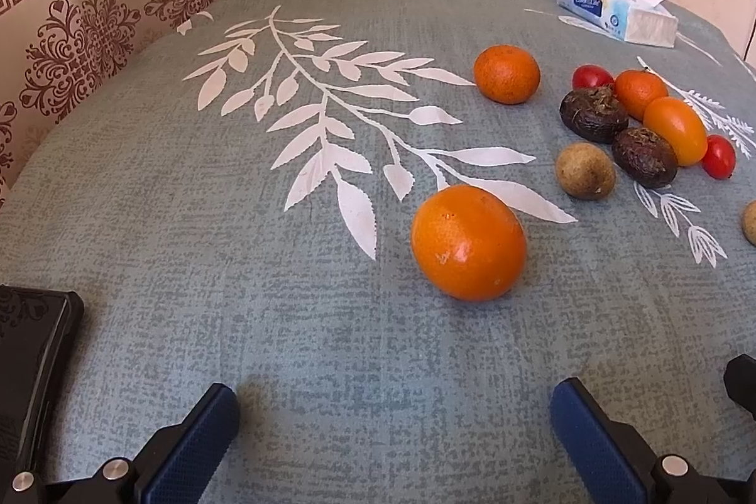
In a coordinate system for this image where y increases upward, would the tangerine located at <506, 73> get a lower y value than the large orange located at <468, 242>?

no

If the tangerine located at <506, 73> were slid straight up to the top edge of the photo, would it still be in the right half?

yes

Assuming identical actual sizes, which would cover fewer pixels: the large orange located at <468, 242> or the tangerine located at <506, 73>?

the tangerine

